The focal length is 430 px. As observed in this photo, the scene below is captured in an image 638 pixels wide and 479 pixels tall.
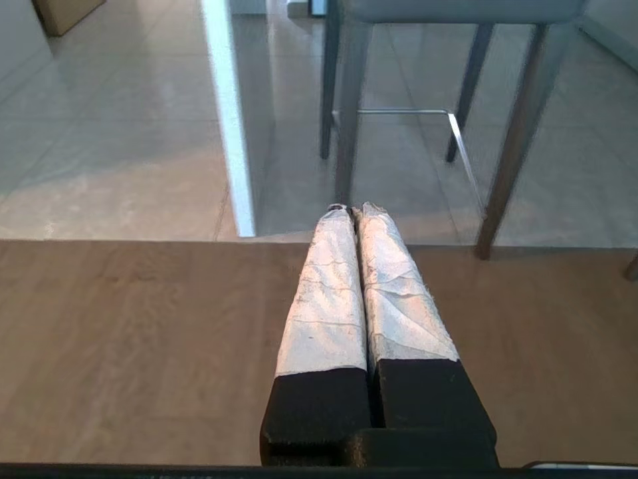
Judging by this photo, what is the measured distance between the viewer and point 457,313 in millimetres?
965

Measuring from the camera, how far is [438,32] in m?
2.30

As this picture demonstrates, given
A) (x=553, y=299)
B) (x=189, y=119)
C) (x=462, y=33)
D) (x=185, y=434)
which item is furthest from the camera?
(x=462, y=33)

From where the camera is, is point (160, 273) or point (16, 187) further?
point (16, 187)

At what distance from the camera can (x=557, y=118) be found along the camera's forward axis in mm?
1628

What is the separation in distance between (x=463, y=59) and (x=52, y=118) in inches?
69.41

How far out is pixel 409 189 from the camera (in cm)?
129.4

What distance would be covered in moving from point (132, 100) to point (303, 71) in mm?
721

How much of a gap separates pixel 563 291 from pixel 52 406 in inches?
43.89

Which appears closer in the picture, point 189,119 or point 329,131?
point 329,131

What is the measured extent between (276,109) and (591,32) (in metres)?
1.75

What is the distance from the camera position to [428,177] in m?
1.33

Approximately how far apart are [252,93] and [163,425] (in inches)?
29.50

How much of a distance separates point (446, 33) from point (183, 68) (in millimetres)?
1366

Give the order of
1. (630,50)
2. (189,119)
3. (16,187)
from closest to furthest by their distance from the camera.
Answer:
1. (16,187)
2. (189,119)
3. (630,50)

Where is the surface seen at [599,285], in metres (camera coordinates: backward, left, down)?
(-1.029, -0.673, 0.109)

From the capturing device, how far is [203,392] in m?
0.81

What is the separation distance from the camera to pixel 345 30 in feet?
2.38

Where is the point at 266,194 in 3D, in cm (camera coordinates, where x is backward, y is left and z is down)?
(-125.5, 15.0, -13.0)

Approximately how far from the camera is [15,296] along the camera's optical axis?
0.97m

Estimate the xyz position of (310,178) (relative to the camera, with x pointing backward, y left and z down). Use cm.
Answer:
(-132.0, 2.6, -18.5)

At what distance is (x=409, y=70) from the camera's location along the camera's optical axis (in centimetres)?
193.5

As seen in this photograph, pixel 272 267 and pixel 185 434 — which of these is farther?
pixel 272 267
